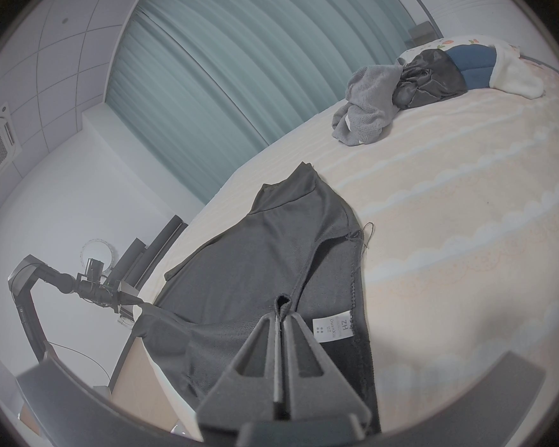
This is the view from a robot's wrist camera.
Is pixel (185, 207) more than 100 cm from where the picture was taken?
Yep.
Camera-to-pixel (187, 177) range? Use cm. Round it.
228 cm.
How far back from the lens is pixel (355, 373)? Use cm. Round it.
8 cm.
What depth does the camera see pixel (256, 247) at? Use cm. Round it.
26 cm.
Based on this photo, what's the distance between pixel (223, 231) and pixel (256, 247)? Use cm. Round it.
22 cm.
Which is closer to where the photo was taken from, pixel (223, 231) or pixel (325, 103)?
Pixel (223, 231).
